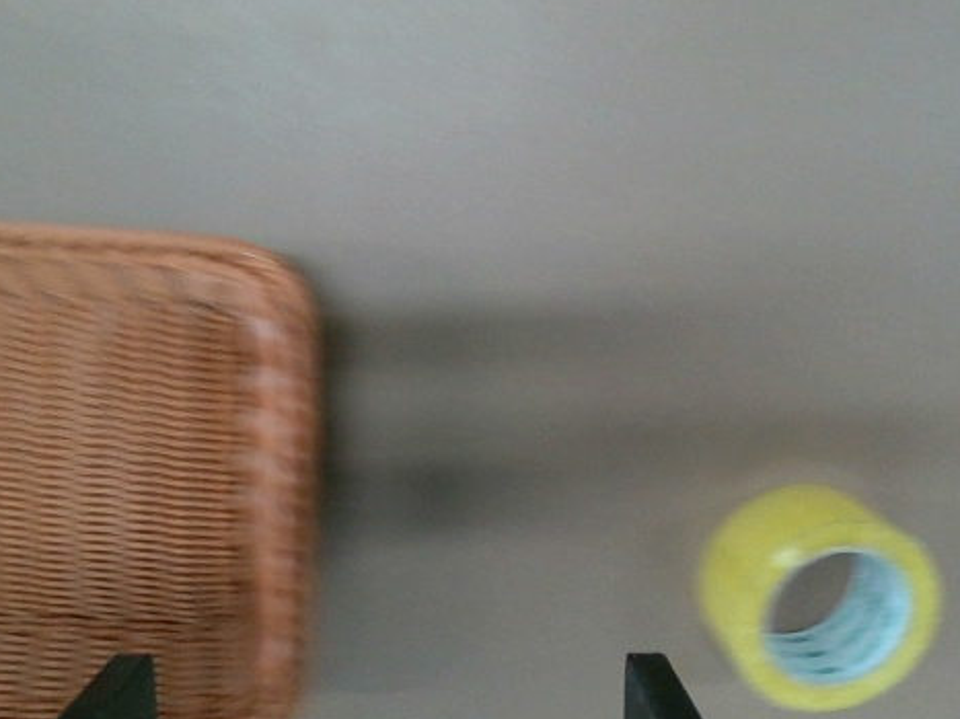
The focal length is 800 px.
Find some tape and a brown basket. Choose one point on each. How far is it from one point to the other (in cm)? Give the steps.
Tape: pixel (835, 664), depth ≈ 41.2 cm
Brown basket: pixel (50, 428), depth ≈ 39.1 cm
Gap in the image plane ≈ 41.7 cm
Depth gap = 41.2 - 39.1 = 2.1 cm
Total distance = √(gap in the image plane² + depth gap²) = √(41.7² + 2.1²) = 41.8 cm
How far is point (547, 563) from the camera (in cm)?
42.5
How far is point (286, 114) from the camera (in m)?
0.37
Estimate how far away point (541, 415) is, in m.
0.41
